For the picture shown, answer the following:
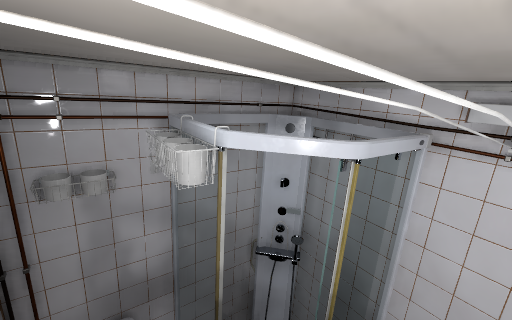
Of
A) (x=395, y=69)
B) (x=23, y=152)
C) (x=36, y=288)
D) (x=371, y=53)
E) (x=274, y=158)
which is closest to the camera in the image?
(x=371, y=53)

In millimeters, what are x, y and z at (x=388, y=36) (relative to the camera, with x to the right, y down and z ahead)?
(207, -193, 387)

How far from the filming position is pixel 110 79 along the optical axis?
1.139 metres

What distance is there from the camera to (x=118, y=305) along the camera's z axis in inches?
56.41

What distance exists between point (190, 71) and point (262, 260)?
4.734 feet

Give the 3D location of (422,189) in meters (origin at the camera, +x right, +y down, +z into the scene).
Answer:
(0.792, 0.140, 1.179)

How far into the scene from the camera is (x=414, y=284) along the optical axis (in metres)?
1.255

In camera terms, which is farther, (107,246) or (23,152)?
(107,246)

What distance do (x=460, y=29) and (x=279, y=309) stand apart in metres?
2.191

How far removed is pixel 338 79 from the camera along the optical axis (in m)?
1.363

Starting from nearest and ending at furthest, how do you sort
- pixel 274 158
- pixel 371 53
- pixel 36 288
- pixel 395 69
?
1. pixel 371 53
2. pixel 395 69
3. pixel 36 288
4. pixel 274 158

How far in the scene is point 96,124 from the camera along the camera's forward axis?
115.1 cm

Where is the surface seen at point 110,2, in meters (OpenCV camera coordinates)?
(-0.182, -0.197, 0.309)

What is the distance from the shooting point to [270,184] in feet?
5.778

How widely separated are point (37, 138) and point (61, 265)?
0.631m

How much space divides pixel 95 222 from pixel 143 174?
32.5 centimetres

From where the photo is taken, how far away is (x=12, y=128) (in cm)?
99.2

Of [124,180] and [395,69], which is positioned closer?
[395,69]

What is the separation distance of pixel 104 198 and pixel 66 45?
2.558 feet

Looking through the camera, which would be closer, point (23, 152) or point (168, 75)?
point (23, 152)

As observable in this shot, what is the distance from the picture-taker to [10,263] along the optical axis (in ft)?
3.593

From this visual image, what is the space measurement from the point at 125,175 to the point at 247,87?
2.855 feet

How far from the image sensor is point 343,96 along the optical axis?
147.3 centimetres
